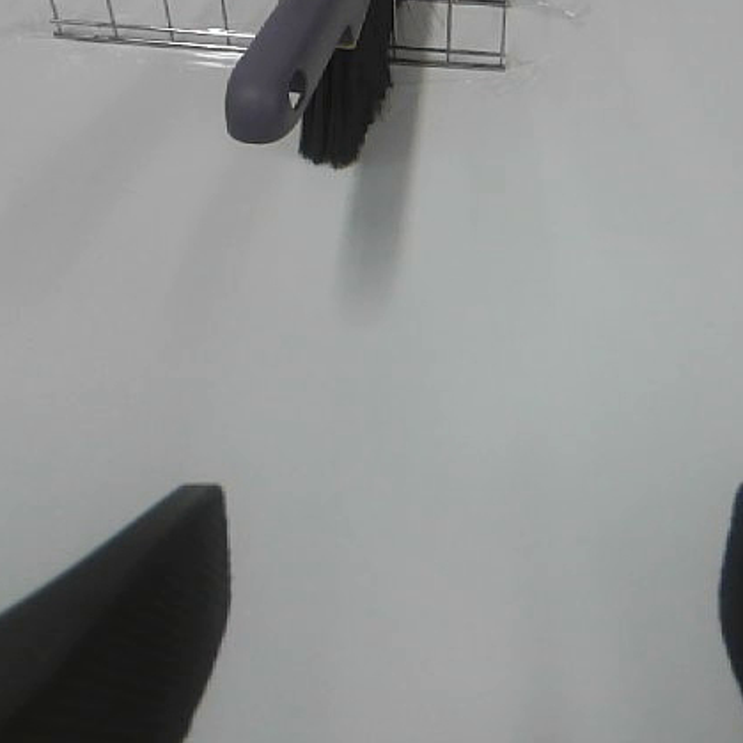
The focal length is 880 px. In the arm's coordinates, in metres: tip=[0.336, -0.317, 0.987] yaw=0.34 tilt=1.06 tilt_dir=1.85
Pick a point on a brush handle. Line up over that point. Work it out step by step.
Brush handle: at (318, 16)
Going straight down, the gripper lands: below the image
Error right in the image ~ -0.053 m
Error up in the image ~ 0.302 m
Image right, in the arm's axes = (cos(yaw), sin(yaw)) = (cos(0.34), sin(0.34)) = (0.943, 0.333)
Image up, in the arm's axes = (-sin(yaw), cos(yaw)) = (-0.333, 0.943)
Move = error right * image right + error up * image up = -0.053 * (0.943, 0.333) + 0.302 * (-0.333, 0.943) = (-0.151, 0.267) m
Goal = tip + move = (0.336, -0.317) + (-0.151, 0.267) = (0.185, -0.050) m
Distance to move = sqrt((-0.151)**2 + 0.267**2) = 0.307 m
Lined up before the move (within 0.02 m)? 0.307 >= 0.02, so no
